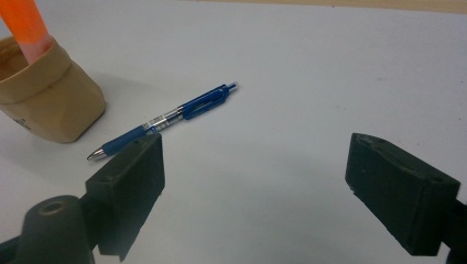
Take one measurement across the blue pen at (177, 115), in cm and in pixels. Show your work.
True size ≈ 14.7 cm
Opposite edges: (89, 160), (237, 86)
Size in pixels = √((237 - 89)² + (160 - 86)²) = 165 px
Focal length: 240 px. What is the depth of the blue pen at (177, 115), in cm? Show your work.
Depth = focal length · true size / size in pixels = 240 · 14.7 / 165 = 21.4 cm
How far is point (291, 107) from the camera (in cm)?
21.0
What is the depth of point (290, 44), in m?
0.26
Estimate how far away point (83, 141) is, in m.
0.23
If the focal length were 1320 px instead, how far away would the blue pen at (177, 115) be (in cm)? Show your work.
Depth = focal length · true size / size in pixels = 1320 · 14.7 / 165 = 117.6 cm
